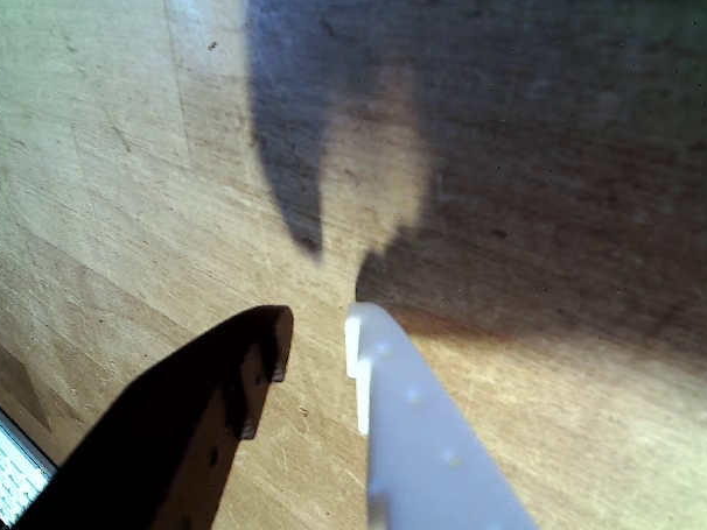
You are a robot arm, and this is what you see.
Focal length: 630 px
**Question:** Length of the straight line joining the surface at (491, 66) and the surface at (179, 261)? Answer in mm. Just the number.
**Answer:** 107

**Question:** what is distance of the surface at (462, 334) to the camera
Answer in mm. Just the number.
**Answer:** 111

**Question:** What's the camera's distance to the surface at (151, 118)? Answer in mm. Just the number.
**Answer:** 141

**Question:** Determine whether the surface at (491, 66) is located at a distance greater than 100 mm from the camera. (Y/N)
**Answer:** N

